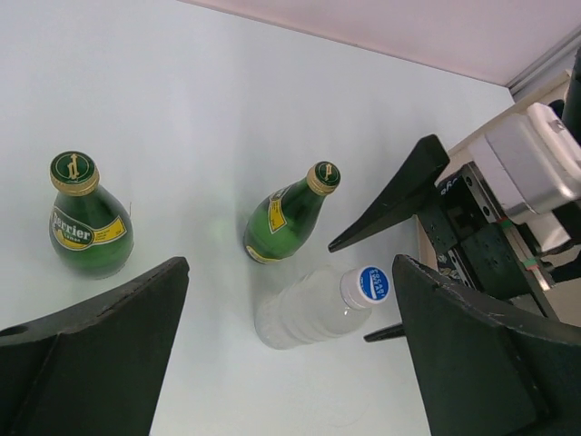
Question: What's the minimum gripper opening that fits around the green bottle located at (283, 222)?
A) 0.056m B) 0.103m C) 0.189m
Answer: A

